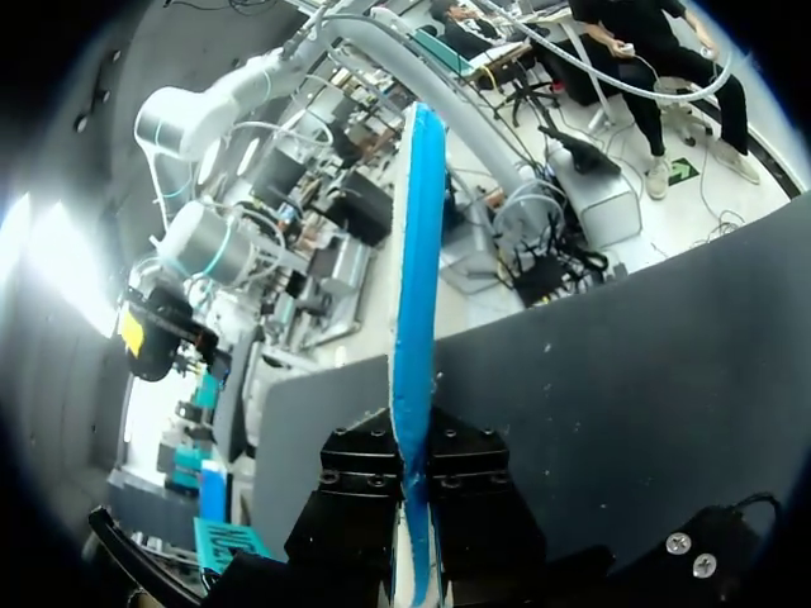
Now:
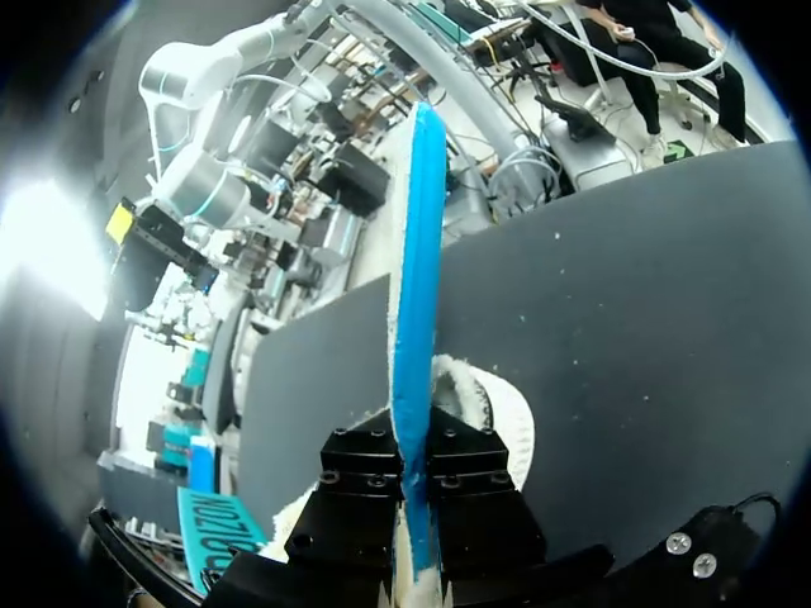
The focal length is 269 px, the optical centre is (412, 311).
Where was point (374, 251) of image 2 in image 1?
[383, 280]
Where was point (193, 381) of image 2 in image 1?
[203, 402]
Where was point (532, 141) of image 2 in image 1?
[537, 172]
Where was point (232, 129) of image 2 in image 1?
[240, 152]
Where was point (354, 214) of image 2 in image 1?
[362, 244]
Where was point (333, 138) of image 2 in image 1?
[341, 163]
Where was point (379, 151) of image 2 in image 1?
[386, 176]
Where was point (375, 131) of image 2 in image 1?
[382, 155]
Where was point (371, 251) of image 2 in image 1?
[380, 281]
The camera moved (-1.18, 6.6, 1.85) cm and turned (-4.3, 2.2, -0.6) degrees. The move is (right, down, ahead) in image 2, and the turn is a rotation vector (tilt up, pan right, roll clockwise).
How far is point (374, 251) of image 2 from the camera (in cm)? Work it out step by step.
Same point in image 1: (383, 280)
Lens distortion: small
With the camera's turn undone = (383, 280) rotated by (4.3, -2.2, 0.6) degrees = (373, 259)
Disparity in y = 259 − 251 = 8 px, too small to triangulate
Depth by eye ≈ 185.4 cm
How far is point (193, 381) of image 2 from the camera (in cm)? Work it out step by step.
Same point in image 1: (203, 402)
Lens distortion: too large to triangulate
Depth by eye ≈ 195.5 cm
